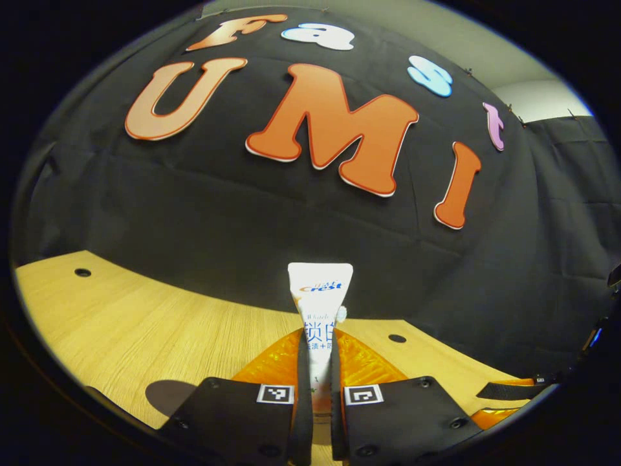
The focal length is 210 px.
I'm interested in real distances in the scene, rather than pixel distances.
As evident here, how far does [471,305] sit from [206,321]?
103.0 cm

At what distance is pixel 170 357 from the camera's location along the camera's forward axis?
0.736 feet

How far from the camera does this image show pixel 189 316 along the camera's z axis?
38.9 centimetres

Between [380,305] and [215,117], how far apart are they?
0.75 metres

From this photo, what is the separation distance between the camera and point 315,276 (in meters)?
0.14

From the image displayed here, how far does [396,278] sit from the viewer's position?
574mm

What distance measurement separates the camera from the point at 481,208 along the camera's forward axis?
23.87 inches

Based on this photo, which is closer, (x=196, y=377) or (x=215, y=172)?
(x=196, y=377)

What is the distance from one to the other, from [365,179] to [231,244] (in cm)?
37.1

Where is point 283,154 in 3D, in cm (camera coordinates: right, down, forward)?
(-6.3, -20.0, 43.2)

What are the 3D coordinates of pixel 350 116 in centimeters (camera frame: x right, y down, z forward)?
(9.7, -33.3, 43.9)

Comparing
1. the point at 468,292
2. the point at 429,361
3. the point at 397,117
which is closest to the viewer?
the point at 429,361

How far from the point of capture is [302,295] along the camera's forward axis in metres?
0.13

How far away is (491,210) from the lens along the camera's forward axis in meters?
0.63

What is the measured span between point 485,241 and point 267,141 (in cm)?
90.9

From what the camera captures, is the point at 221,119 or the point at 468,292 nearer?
the point at 221,119

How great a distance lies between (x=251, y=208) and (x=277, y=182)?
0.284 feet

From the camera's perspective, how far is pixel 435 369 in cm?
32.8

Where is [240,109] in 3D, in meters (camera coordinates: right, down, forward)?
(-0.169, -0.330, 0.388)

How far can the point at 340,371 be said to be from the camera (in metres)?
0.08

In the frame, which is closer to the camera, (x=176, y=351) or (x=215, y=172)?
(x=176, y=351)

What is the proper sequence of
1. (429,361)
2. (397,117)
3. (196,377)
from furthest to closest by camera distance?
1. (397,117)
2. (429,361)
3. (196,377)

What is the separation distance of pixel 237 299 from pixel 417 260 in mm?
544
